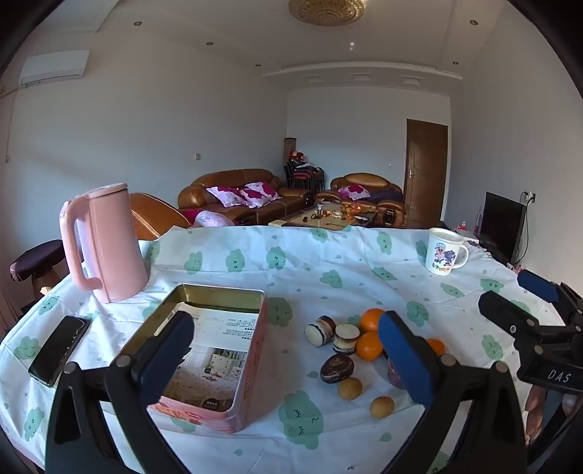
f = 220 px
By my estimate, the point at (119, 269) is 1.1 ft from the camera.
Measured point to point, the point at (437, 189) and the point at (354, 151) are 6.2 ft apart.
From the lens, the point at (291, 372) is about 0.8 ft away.
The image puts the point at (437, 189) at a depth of 11.8 ft.
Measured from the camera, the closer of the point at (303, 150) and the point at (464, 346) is the point at (464, 346).
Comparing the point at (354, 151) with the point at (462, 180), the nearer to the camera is the point at (462, 180).
